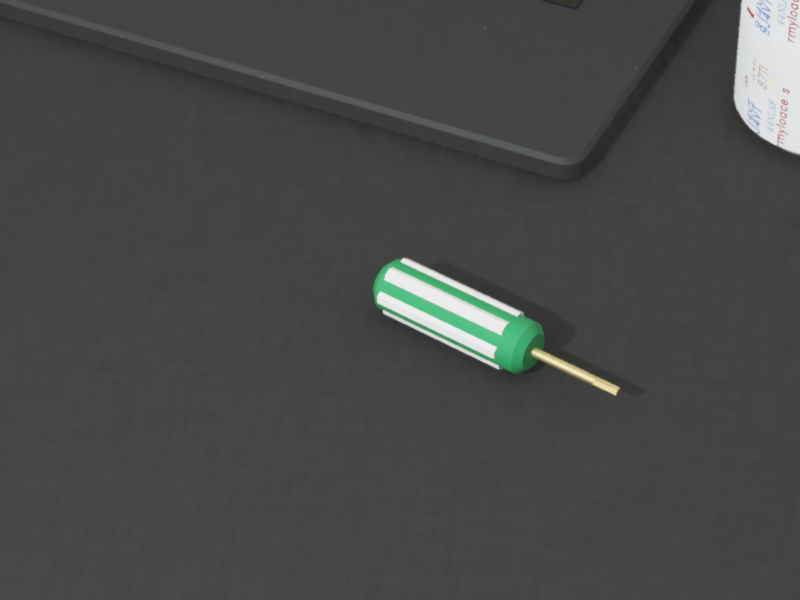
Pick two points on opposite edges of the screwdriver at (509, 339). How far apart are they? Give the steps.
True span ≈ 10.6 cm
Edge pixels: (377, 277), (619, 392)
Span in pixels = √((619 − 377)² + (392 − 277)²) = 268 px
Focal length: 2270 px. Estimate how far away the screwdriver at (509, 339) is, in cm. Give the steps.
Depth = focal length × true span / span in pixels = 2270 × 10.6 / 268 = 89.8 cm
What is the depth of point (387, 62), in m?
0.98
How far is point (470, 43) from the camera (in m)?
0.98
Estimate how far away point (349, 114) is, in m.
0.96
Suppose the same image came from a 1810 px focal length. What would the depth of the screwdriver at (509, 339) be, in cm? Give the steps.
Depth = focal length × true span / span in pixels = 1810 × 10.6 / 268 = 71.6 cm
